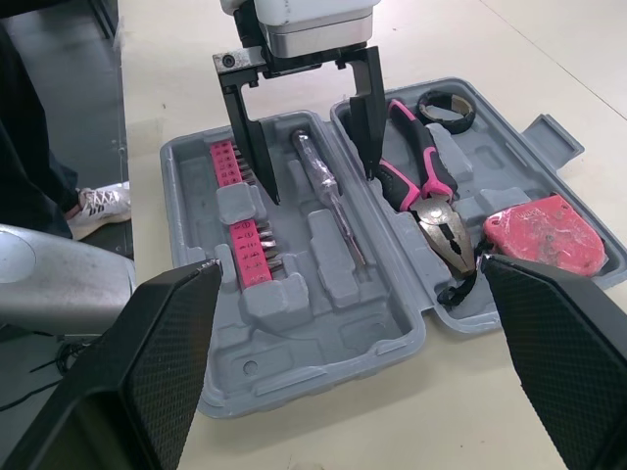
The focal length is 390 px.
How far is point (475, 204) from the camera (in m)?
0.24
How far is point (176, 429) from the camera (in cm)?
7.0
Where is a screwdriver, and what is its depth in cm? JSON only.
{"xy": [320, 176], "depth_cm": 25.4}
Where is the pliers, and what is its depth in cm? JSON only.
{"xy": [441, 224], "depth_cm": 23.1}
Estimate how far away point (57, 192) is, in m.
0.98
